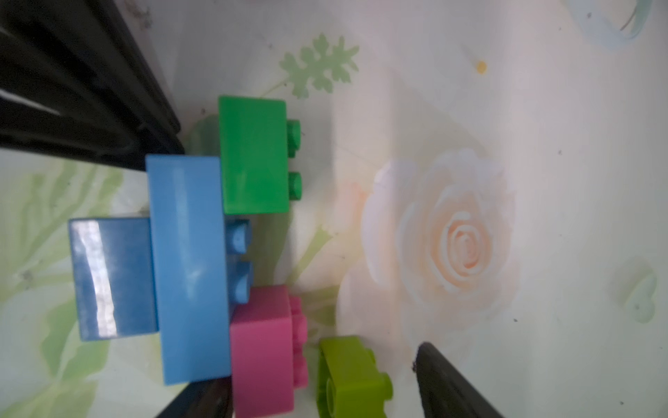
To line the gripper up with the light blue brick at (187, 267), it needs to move 4 cm to the left.
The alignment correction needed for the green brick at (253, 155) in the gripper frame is 2 cm to the left and 7 cm up.
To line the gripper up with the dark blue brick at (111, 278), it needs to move 7 cm to the left.
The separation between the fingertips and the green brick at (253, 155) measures 8 cm.
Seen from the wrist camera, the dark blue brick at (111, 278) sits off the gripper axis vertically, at 4 cm up.
